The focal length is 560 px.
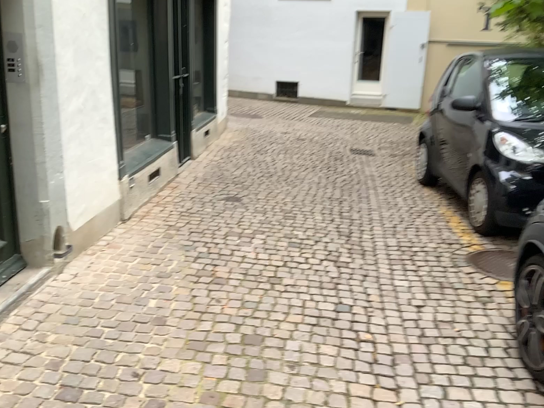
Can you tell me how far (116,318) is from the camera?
9.94 ft

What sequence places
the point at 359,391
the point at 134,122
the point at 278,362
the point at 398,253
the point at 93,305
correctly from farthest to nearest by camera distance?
the point at 134,122 > the point at 398,253 > the point at 93,305 > the point at 278,362 > the point at 359,391

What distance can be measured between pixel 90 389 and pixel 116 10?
2.72 m

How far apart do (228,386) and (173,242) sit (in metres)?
1.86

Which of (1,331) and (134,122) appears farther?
(134,122)

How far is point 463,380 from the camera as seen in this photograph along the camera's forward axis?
8.67 ft

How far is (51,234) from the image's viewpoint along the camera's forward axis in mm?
3398

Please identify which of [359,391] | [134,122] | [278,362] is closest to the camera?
[359,391]

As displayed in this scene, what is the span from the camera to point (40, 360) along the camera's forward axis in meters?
2.58

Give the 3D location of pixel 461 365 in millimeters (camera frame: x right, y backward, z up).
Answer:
(940, -2776, -802)

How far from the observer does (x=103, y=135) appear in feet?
13.0

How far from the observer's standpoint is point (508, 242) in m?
4.57

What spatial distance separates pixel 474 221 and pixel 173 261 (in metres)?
2.67

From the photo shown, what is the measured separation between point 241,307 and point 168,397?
925 mm

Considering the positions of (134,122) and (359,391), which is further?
(134,122)

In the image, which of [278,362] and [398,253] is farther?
[398,253]

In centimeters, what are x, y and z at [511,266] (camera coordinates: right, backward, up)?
(174, -410, -45)

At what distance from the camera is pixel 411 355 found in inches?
113

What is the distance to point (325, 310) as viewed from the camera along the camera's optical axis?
3.30 m

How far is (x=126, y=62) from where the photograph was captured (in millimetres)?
4399

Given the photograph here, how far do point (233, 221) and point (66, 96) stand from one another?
6.11 ft

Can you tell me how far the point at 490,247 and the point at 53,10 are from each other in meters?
3.53

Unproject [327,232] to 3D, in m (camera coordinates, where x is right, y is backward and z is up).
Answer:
(0.47, -4.70, -0.24)
